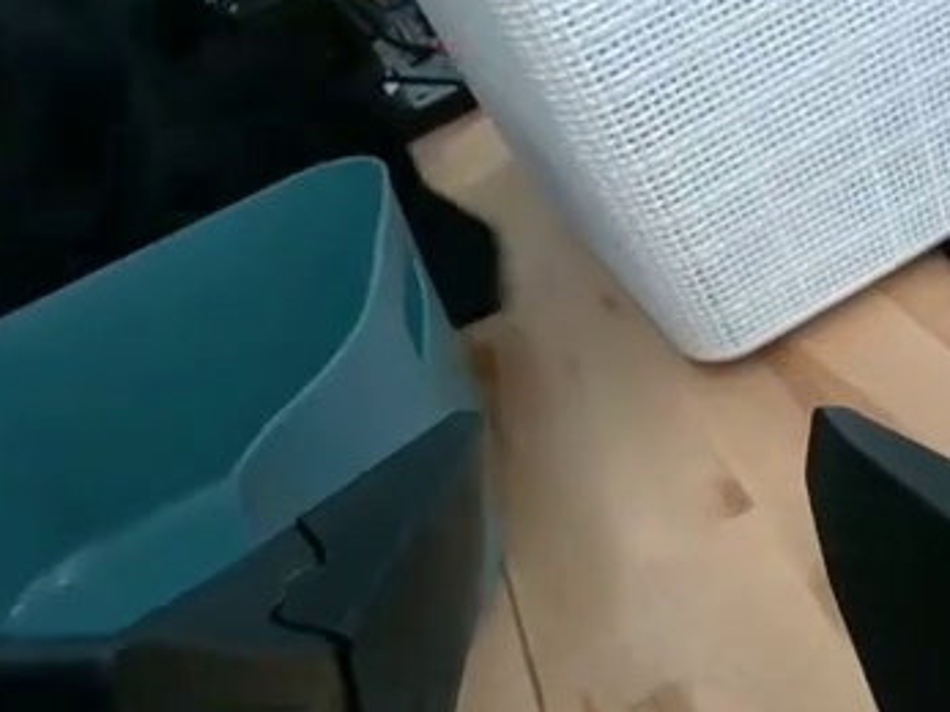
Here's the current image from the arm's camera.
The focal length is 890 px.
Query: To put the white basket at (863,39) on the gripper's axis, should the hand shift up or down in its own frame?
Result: Move the gripper up.
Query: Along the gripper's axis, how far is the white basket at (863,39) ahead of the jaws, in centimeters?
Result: Close to 21.1cm.
